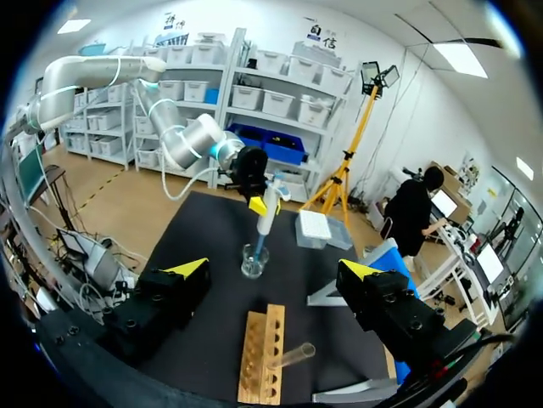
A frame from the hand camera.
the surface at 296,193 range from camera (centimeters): 212.8
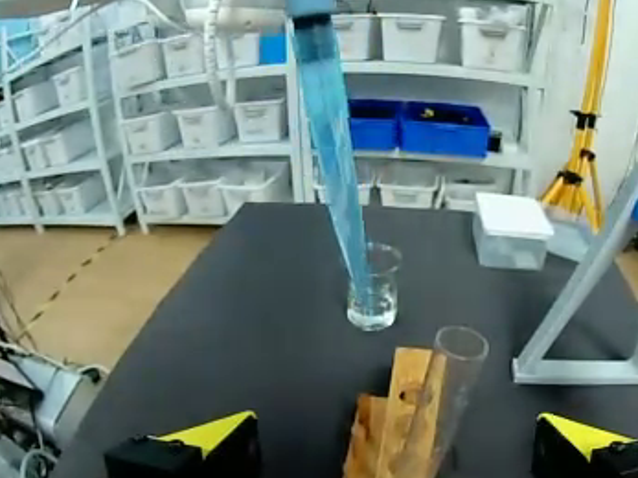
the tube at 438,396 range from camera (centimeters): 13.2
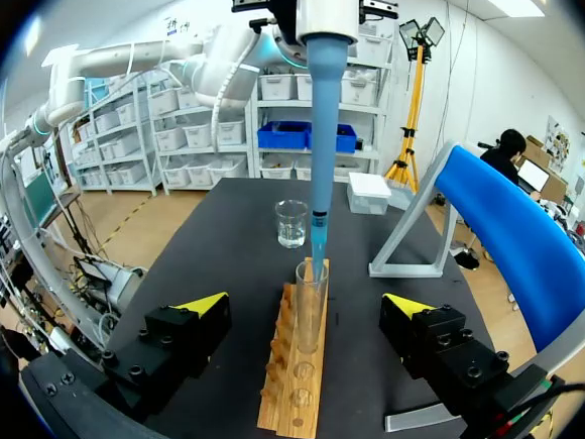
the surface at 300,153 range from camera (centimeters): 216.6
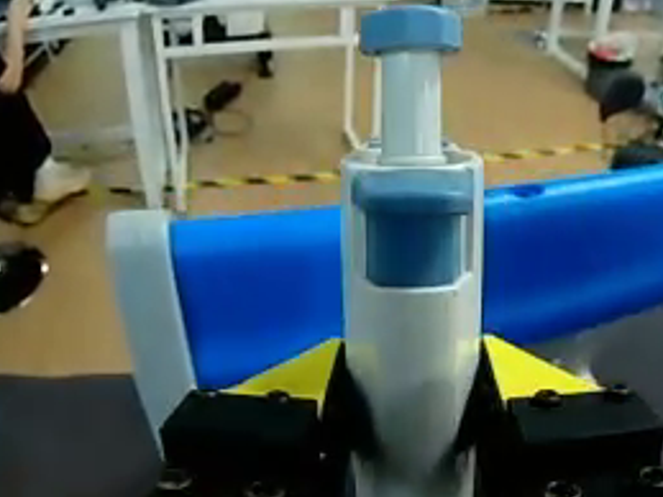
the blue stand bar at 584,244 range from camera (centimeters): 20.2
